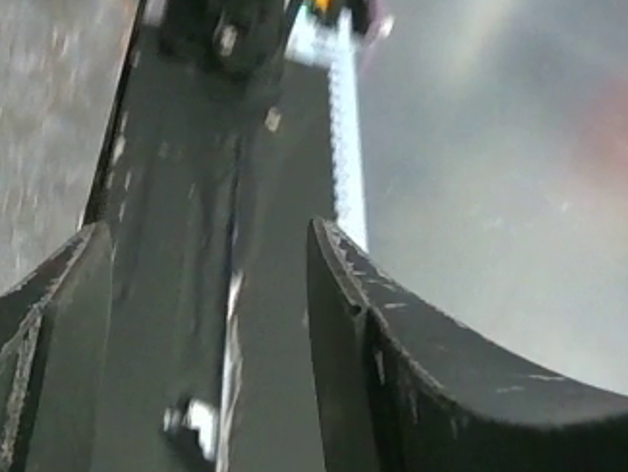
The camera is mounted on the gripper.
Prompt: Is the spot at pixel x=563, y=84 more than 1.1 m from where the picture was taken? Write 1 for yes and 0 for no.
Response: 0

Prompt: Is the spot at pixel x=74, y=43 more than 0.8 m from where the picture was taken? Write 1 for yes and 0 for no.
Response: 0

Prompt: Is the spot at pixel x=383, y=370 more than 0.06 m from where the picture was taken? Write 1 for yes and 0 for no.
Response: 1

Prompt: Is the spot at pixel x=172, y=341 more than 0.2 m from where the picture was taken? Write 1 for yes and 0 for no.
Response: 1

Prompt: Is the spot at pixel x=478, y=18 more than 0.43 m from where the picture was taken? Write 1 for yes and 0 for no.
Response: 1

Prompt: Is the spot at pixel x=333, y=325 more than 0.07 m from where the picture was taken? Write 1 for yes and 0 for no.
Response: 1

